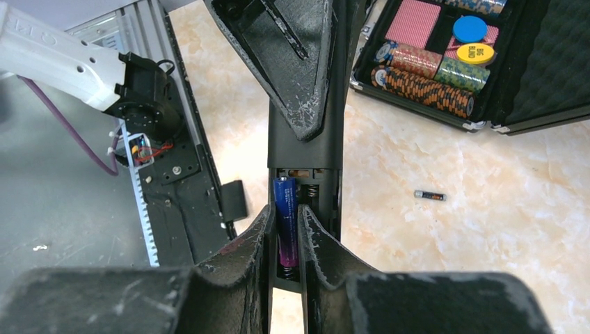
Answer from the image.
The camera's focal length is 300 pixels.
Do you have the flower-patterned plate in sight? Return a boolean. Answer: False
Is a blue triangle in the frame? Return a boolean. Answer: False
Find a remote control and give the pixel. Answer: (323, 149)
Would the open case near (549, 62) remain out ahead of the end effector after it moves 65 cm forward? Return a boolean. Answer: False
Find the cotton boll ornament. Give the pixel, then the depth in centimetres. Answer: Not in frame
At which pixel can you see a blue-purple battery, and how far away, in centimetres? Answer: (285, 223), 13.8 cm
